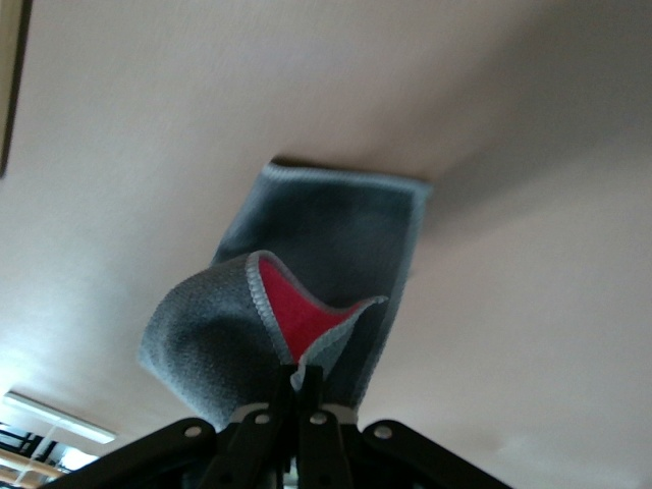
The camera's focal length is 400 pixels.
Q: how far away is the cloth at (x=307, y=307) from the camera in this shot
Tell me briefly.
A: The cloth at (x=307, y=307) sits about 17.6 cm away.
Q: how far away is the surface at (x=320, y=187) from the camera in this shot
Tell me briefly.
A: The surface at (x=320, y=187) sits about 22.0 cm away.
Q: how far away is the surface at (x=496, y=200) from the camera in this shot
Tell me briefly.
A: The surface at (x=496, y=200) sits about 20.3 cm away.
Q: how far away is the surface at (x=138, y=371) from the camera in this shot
Tell me briefly.
A: The surface at (x=138, y=371) sits about 53.1 cm away.
Q: how far away is the surface at (x=161, y=126) from the camera in this shot
Tell me briefly.
A: The surface at (x=161, y=126) sits about 22.0 cm away.
